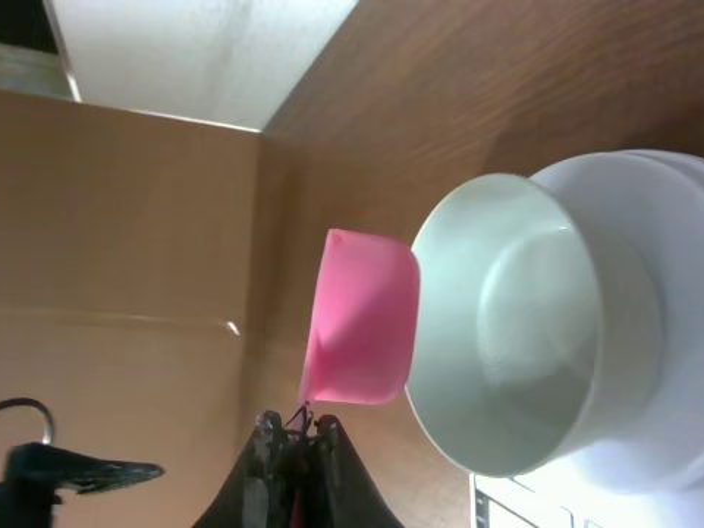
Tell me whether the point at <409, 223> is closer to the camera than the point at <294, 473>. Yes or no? no
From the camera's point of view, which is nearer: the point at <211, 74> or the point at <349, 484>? the point at <349, 484>
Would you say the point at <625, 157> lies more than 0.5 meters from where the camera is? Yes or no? no
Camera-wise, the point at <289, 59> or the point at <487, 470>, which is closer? the point at <487, 470>
